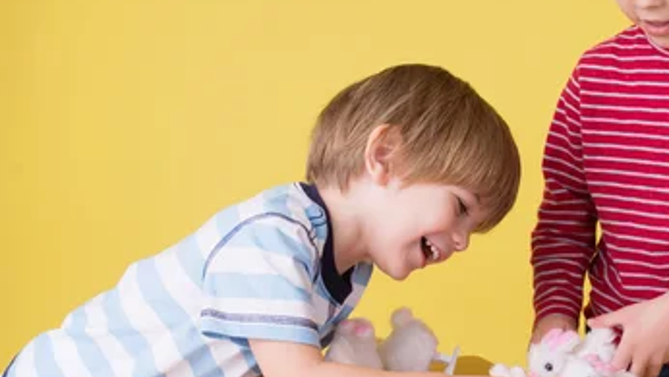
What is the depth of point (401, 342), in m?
1.243
